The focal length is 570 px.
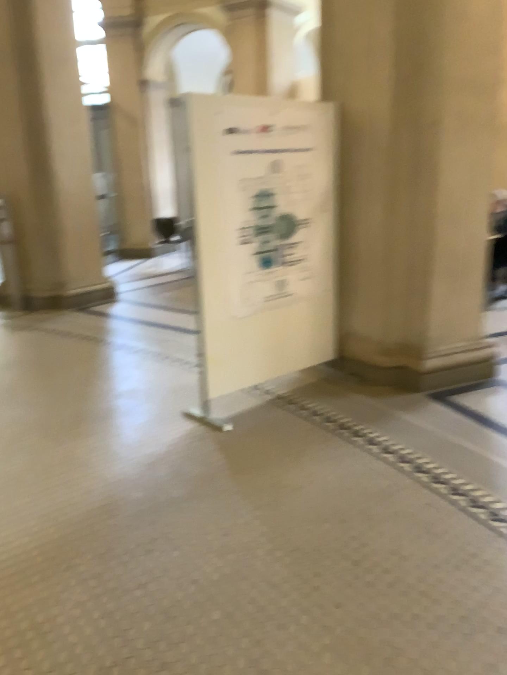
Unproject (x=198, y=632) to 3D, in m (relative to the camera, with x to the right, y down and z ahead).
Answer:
(-0.19, 1.02, 1.93)

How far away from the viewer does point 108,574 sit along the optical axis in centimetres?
223

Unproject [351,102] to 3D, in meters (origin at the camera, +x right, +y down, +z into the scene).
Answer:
(0.67, -1.62, 3.95)

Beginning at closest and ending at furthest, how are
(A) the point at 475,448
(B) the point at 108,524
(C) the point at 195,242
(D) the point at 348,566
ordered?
(D) the point at 348,566
(B) the point at 108,524
(A) the point at 475,448
(C) the point at 195,242

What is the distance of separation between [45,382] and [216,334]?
1.68 metres

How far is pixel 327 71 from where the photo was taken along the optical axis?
4059 mm

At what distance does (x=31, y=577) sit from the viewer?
7.35 feet

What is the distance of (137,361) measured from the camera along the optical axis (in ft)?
15.6

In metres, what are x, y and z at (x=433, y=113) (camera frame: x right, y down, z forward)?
(1.13, -1.41, 3.60)

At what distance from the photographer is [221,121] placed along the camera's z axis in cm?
325

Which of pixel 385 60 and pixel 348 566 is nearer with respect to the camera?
pixel 348 566

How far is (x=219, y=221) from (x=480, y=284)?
1.99m

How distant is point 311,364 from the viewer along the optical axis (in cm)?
416

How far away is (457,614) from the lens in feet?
6.49

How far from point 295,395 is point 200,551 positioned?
1752 mm

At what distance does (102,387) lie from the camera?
13.8 feet

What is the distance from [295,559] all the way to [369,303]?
224cm

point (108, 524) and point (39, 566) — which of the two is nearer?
point (39, 566)

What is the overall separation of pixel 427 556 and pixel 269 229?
2.15 meters

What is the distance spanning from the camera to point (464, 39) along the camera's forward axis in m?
3.46

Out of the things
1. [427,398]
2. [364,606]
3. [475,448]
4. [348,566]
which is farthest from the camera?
[427,398]

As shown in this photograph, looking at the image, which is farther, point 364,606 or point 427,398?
point 427,398

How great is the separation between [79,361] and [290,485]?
264 centimetres
